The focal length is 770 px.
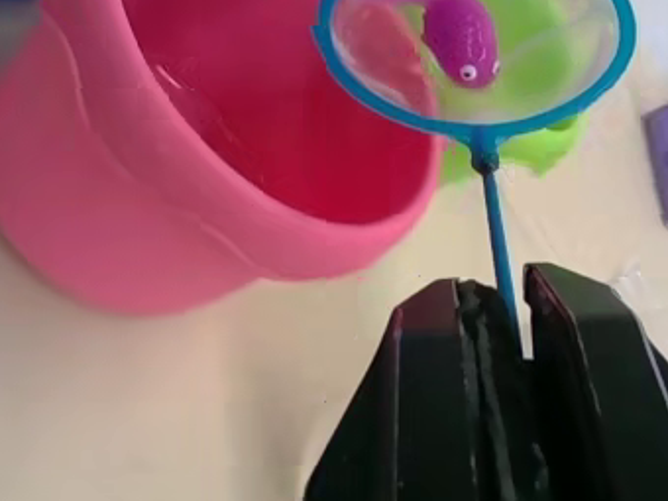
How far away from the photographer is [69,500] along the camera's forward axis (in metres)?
0.223

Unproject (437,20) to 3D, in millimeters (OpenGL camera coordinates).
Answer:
(25, 56, -184)

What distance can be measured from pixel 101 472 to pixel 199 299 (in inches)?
2.21

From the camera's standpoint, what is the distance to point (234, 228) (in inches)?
7.21

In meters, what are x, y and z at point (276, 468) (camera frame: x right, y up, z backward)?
(-0.019, -0.075, -0.272)

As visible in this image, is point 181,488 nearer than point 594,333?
No

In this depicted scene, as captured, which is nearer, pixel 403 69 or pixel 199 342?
pixel 403 69

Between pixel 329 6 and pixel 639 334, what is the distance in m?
0.133

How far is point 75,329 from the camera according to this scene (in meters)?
0.239

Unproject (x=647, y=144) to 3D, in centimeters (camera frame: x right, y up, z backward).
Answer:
(30.4, 10.4, -70.9)

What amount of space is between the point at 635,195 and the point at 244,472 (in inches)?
19.34

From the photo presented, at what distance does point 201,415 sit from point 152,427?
1.9 cm

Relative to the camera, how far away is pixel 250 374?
279mm

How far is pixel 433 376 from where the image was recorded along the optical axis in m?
0.068

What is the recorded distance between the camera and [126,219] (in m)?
0.203

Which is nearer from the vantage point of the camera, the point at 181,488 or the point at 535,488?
the point at 535,488

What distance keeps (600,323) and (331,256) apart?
126 mm

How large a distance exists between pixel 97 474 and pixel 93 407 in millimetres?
19

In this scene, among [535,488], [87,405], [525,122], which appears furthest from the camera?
[87,405]

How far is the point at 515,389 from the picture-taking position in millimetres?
70

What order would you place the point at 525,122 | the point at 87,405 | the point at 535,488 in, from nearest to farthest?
the point at 535,488, the point at 525,122, the point at 87,405

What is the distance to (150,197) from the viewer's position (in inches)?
7.48

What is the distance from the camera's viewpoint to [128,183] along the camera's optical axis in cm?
19.0
